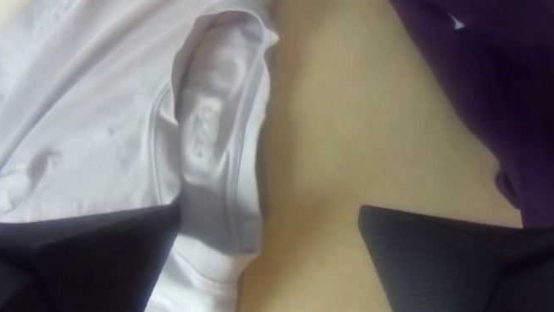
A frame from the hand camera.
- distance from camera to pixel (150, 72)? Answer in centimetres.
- Approximately 23.0 centimetres.
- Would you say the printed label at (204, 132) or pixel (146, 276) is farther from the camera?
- The printed label at (204, 132).
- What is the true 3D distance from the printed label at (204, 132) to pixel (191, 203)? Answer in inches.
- Approximately 2.1 inches.
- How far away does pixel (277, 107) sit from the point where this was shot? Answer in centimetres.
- Approximately 21.2 centimetres.
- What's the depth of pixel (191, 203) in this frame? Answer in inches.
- Approximately 7.9 inches.
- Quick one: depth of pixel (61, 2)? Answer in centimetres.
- Approximately 27.7 centimetres.
